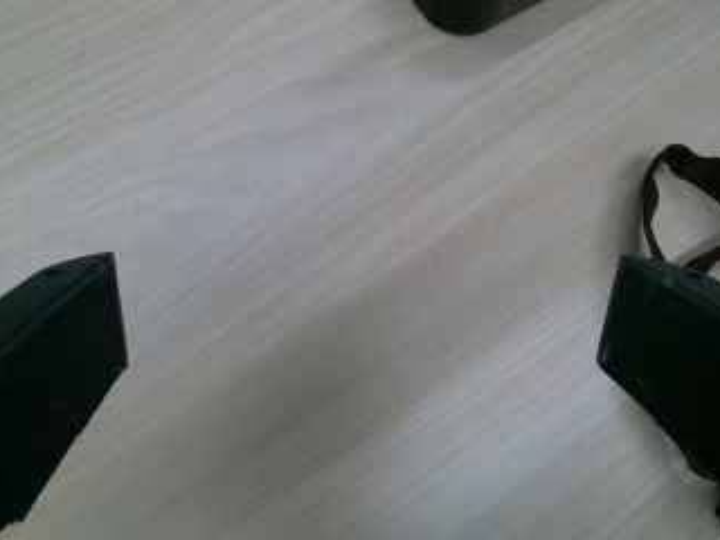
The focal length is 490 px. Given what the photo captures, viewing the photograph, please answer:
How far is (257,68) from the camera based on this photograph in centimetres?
18.0

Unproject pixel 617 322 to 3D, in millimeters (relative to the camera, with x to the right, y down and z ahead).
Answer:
(47, 10, 93)

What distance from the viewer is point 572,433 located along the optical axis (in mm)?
165

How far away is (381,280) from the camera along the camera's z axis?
16.8cm

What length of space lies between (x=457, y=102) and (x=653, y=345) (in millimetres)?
128

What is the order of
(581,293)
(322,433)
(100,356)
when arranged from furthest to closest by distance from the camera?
(581,293), (322,433), (100,356)

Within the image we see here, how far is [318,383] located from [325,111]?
0.320ft

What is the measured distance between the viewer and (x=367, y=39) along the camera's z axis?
0.617 feet

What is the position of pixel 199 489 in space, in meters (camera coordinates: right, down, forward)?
(-0.050, 0.067, 0.147)

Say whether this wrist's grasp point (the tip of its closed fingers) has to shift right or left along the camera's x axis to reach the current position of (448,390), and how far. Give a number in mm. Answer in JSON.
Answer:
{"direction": "right", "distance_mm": 26}

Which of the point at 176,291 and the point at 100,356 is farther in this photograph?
the point at 176,291

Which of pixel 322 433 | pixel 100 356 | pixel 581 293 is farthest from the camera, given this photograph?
pixel 581 293

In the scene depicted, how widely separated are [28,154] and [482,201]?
0.529 ft

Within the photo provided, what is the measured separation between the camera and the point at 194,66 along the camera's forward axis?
0.18 m

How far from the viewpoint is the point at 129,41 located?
0.18m

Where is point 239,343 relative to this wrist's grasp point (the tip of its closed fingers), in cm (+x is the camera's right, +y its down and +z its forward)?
(-4.2, 2.2, 4.6)

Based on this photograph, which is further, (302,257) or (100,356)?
(302,257)

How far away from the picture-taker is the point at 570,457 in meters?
0.16

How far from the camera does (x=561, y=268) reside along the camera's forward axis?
0.18 metres

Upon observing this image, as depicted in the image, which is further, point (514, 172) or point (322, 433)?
point (514, 172)

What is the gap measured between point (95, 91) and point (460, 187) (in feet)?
0.45

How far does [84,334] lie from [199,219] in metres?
0.09

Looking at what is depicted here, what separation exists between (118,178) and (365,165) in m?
0.09

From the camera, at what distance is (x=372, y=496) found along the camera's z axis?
0.15 metres

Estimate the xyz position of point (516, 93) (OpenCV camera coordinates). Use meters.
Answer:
(0.059, -0.068, 0.190)

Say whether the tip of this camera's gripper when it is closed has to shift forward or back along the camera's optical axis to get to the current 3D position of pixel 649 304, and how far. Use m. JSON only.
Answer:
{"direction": "back", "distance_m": 0.027}

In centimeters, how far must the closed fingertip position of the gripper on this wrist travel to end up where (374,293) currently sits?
5.5
